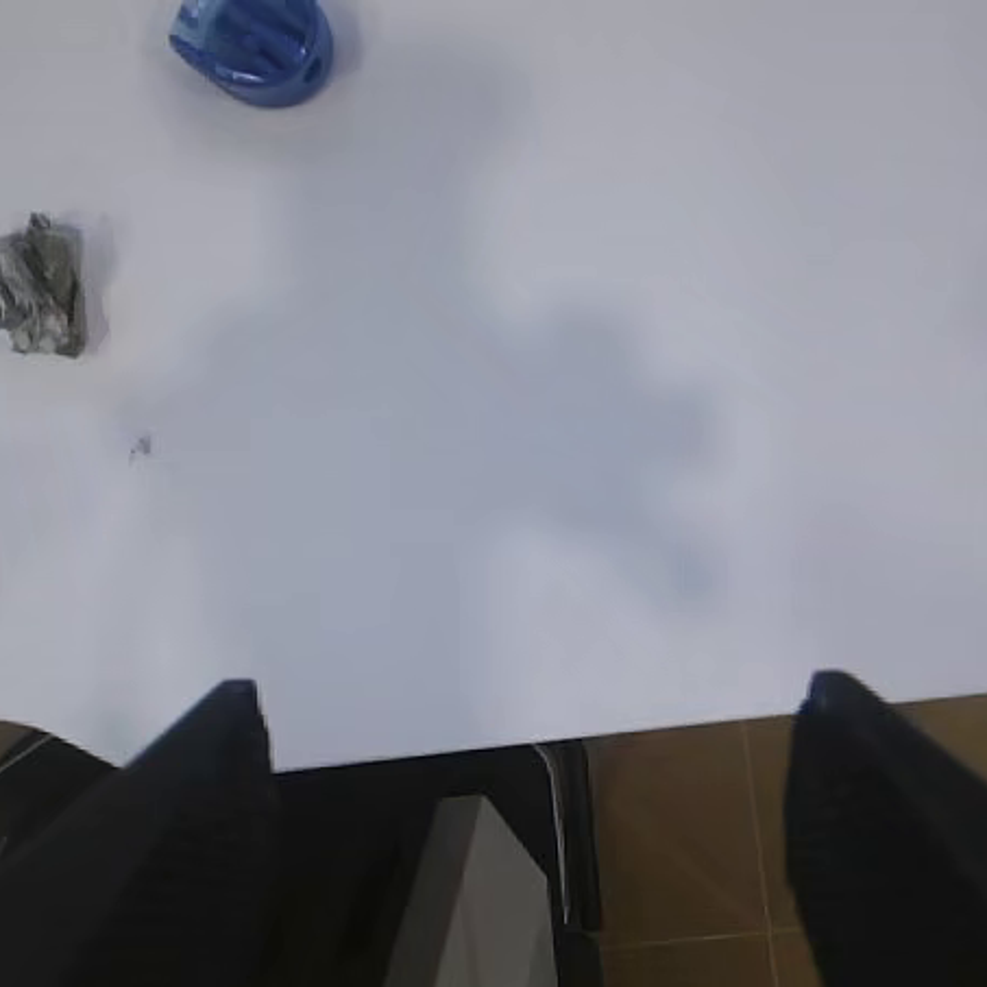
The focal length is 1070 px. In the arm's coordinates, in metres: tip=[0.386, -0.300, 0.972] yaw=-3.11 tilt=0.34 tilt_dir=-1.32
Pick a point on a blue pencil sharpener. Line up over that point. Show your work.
Blue pencil sharpener: at (264, 53)
Going straight down, the gripper lands at: (560, 507)
Gap right in the image ≈ -0.081 m
Gap up in the image ≈ 0.124 m
Image right, in the arm's axes = (cos(yaw), sin(yaw)) = (cos(-3.11), sin(-3.11)) = (-1.000, -0.032)
Image up, in the arm's axes = (-sin(yaw), cos(yaw)) = (0.032, -1.000)
Move = gap right · image right + gap up · image up = -0.081 · (-1.000, -0.032) + 0.124 · (0.032, -1.000) = (0.085, -0.121) m
New position = tip + move = (0.386, -0.300) + (0.085, -0.121) = (0.471, -0.421) m
Distance to move = √(0.085² + (-0.121)²) = 0.148 m
Lined up already (within 0.02 m)? 0.148 ≥ 0.02, so no
